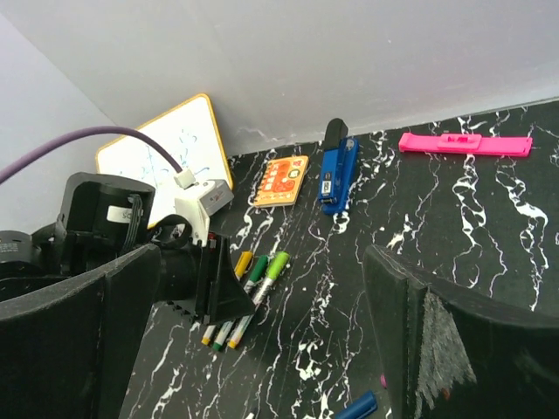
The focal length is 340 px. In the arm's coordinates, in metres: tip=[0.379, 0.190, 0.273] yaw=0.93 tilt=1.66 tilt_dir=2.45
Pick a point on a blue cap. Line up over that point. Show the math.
Blue cap: pixel (363, 406)
Where the gripper would land: (405, 405)
Error right in the picture ≈ -0.036 m
Error up in the picture ≈ 0.003 m
Picture right, in the arm's axes = (cos(yaw), sin(yaw)) = (cos(0.93), sin(0.93)) = (0.598, 0.802)
Picture up, in the arm's axes = (-sin(yaw), cos(yaw)) = (-0.802, 0.598)
Move = error right * picture right + error up * picture up = -0.036 * (0.598, 0.802) + 0.003 * (-0.802, 0.598) = (-0.024, -0.027) m
Goal = tip + move = (0.379, 0.190) + (-0.024, -0.027) = (0.355, 0.163) m
Length of the move = sqrt((-0.024)^2 + (-0.027)^2) = 0.036 m
Lined up to begin with (within 0.02 m)? 0.036 >= 0.02, so no
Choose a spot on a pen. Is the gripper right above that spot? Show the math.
Pen: pixel (278, 264)
Where the gripper would land: (405, 405)
Error right in the picture ≈ -0.120 m
Error up in the picture ≈ 0.194 m
Picture right, in the arm's axes = (cos(yaw), sin(yaw)) = (cos(0.93), sin(0.93)) = (0.598, 0.802)
Picture up, in the arm's axes = (-sin(yaw), cos(yaw)) = (-0.802, 0.598)
Move = error right * picture right + error up * picture up = -0.120 * (0.598, 0.802) + 0.194 * (-0.802, 0.598) = (-0.227, 0.020) m
Goal = tip + move = (0.379, 0.190) + (-0.227, 0.020) = (0.152, 0.210) m
Length of the move = sqrt((-0.227)^2 + 0.020^2) = 0.228 m
Lined up (within 0.02 m)? 0.228 >= 0.02, so no
